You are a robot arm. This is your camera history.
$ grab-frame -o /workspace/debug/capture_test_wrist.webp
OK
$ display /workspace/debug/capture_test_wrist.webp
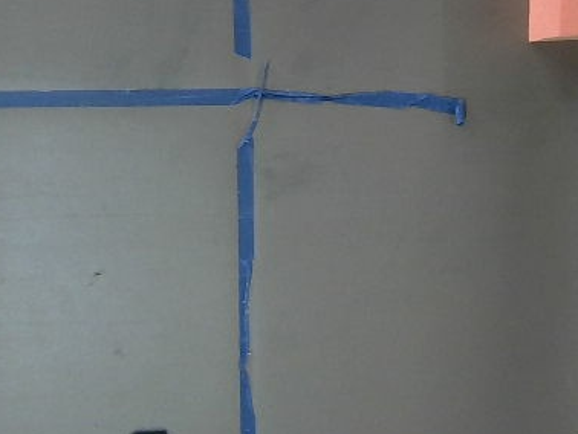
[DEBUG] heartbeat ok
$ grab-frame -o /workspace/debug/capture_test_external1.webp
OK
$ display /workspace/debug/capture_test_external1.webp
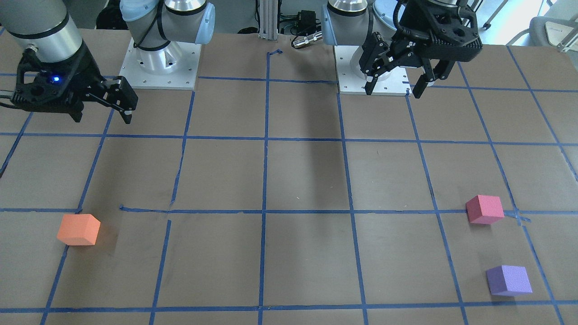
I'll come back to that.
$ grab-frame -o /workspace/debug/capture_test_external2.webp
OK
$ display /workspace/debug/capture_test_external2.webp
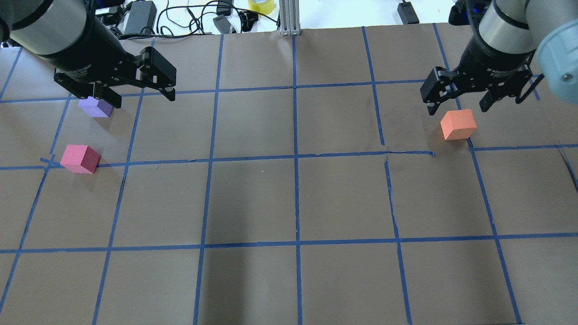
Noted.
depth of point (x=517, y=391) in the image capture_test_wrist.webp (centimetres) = 46.1
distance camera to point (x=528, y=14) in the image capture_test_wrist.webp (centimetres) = 41.4
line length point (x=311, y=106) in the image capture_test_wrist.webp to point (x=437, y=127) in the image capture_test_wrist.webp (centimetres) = 7.9
